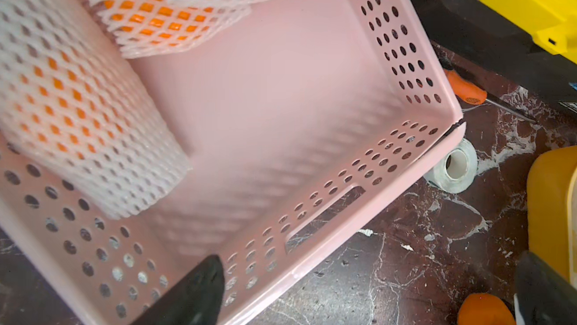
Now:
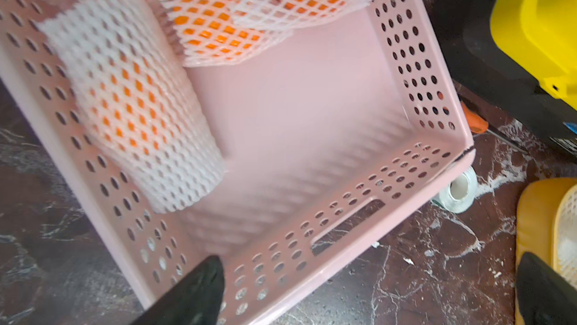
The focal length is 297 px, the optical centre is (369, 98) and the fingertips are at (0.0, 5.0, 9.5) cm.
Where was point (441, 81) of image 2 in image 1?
[420, 48]
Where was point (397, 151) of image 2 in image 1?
[385, 132]
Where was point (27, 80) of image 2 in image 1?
out of view
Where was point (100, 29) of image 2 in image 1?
[0, 21]
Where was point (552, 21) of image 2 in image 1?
out of view
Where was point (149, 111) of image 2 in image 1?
[75, 111]
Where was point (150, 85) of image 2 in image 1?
[74, 81]
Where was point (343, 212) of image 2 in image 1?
[322, 202]
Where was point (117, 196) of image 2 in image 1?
[53, 206]
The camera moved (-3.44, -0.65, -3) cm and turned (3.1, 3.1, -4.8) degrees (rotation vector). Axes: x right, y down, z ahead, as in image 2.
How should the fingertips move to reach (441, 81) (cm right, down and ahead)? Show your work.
Same point in image 1: (420, 48)
Lens distortion: small
Without the rotation = (420, 48) rotated by (-3.1, -3.1, 4.8) degrees = (407, 68)
Shift in x = 407 - 441 = -34 px
Pixels from centre = 407 - 369 = 38 px
Depth = (focal length × move right - pixels from centre × move ahead) / shift = (297 × (-3.44) - 38 × (-3)) / (-34) = (-1021.68 - (-114)) / (-34) = -907.68 / (-34) = 26.7 cm
Right of the camera = (x - centre x) × depth / focal length = (441 - 369) × 26.7 / 297 = 6.5 cm
Down from the camera = (y - centre y) × depth / focal length = (81 - 98) × 26.7 / 297 = -1.5 cm
From the fingertips = (right, down, depth) - fingertips = (6.5, -1.5, 26.7) - (0.0, 5.0, 9.5) = (6.5, -6.5, 17.2) cm
Between the fingers? no
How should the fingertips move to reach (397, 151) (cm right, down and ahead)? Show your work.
Same point in image 1: (385, 132)
Lens distortion: small
Without the rotation = (385, 132) rotated by (-3.1, -3.1, 4.8) degrees = (365, 149)
Shift in x = 365 - 397 = -32 px
Pixels from centre = 365 - 369 = -4 px
Depth = (focal length × move right - pixels from centre × move ahead) / shift = (297 × (-3.44) - (-4) × (-3)) / (-32) = (-1021.68 - 12) / (-32) = -1033.68 / (-32) = 32.3 cm
Right of the camera ≈ 3.1 cm
Down from the camera ≈ 5.4 cm
From the fingertips = (right, down, depth) - fingertips = (3.1, 5.4, 32.3) - (0.0, 5.0, 9.5) = (3.1, 0.4, 22.8) cm
Between the fingers? no
